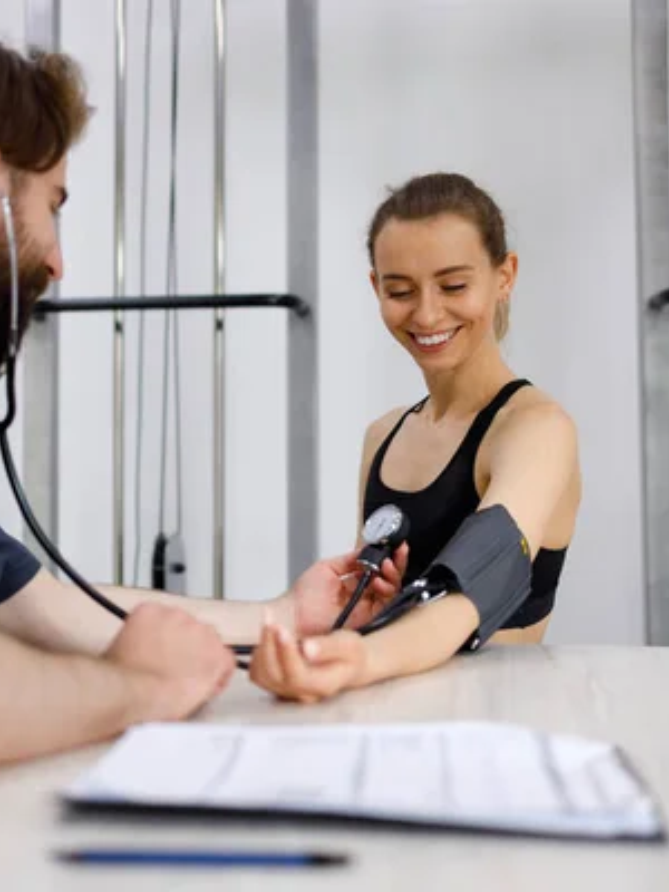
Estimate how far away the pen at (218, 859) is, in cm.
52.5
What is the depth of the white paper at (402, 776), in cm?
62.3
